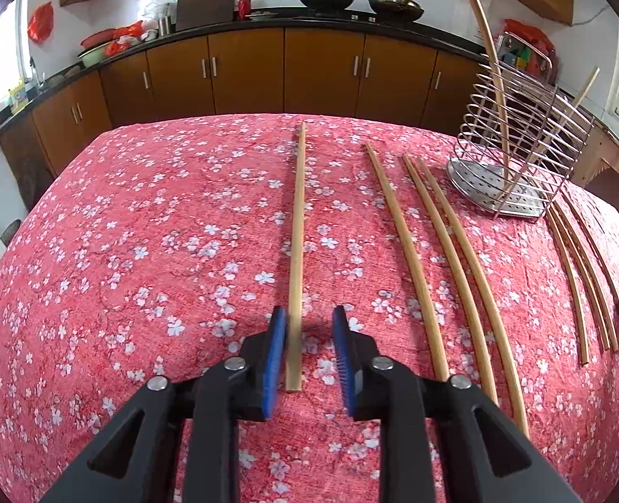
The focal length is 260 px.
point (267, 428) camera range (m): 0.094
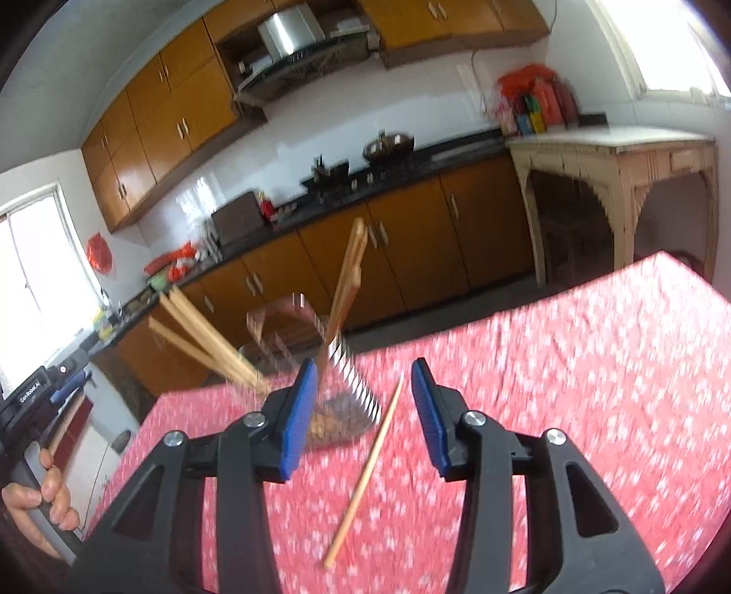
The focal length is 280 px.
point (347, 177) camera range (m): 1.479
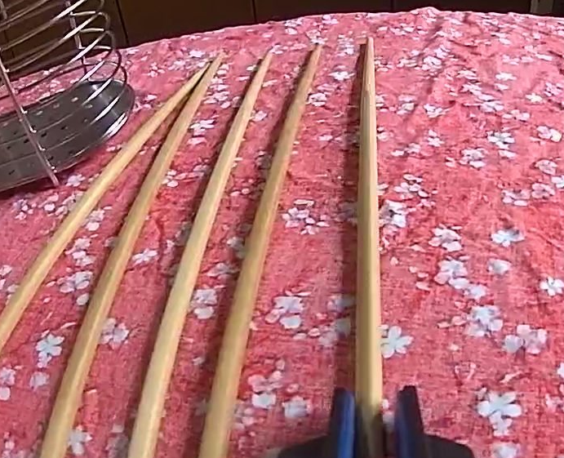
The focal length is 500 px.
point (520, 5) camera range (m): 1.239
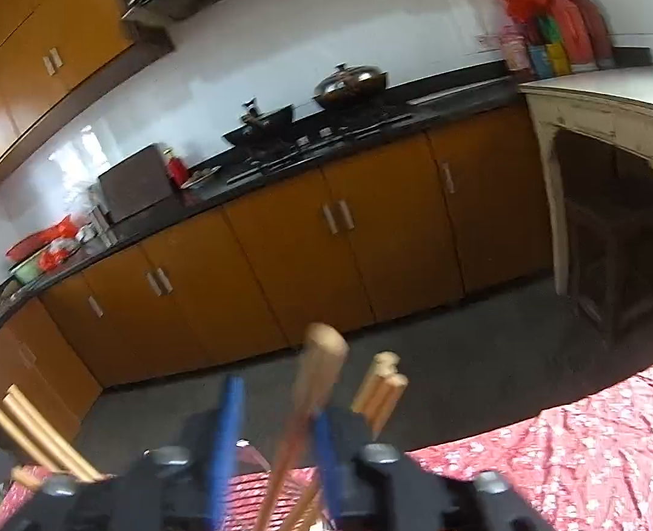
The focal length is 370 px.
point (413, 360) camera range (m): 1.285
